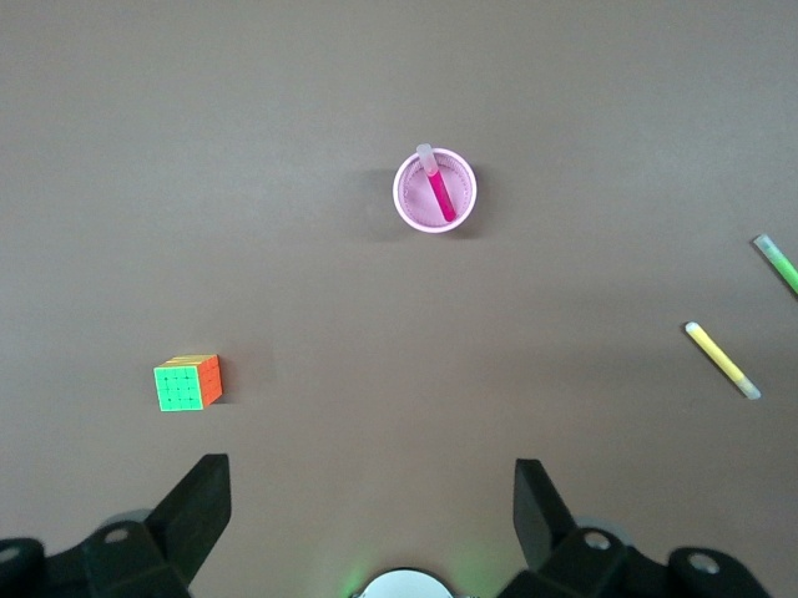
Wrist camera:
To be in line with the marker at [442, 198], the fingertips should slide 0.056 meters to the right.
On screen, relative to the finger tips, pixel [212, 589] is lower.
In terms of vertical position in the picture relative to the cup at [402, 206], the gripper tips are further down.
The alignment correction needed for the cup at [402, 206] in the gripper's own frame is 0.009 meters to the right and 0.138 meters up.
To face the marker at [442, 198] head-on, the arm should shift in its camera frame up.
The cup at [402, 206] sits 0.536 meters from the camera.
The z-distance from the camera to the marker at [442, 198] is 0.568 meters.
